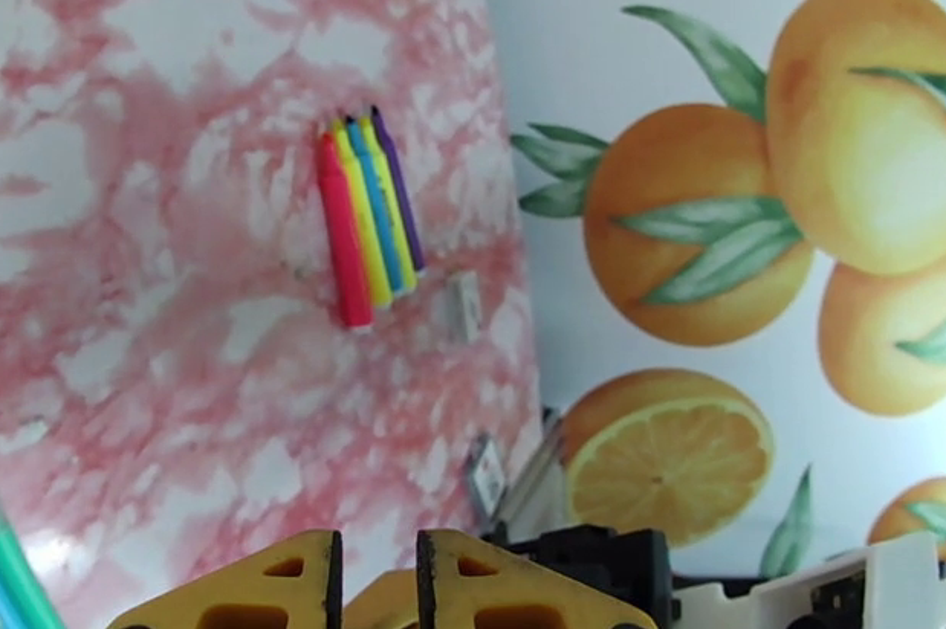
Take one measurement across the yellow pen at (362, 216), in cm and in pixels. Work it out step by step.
Physical size ≈ 11.8 cm
Edges: (339, 120), (384, 306)
Apparent size = √((384 - 339)² + (306 - 120)²) = 191 px
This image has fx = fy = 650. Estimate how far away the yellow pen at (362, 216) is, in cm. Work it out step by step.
Depth = focal length × physical size / apparent size = 650 × 11.8 / 191 = 40.2 cm
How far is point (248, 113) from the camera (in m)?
0.34
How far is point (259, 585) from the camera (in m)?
0.07
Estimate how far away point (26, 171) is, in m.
0.22
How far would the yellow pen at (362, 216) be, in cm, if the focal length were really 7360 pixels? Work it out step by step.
Depth = focal length × physical size / apparent size = 7360 × 11.8 / 191 = 454.7 cm
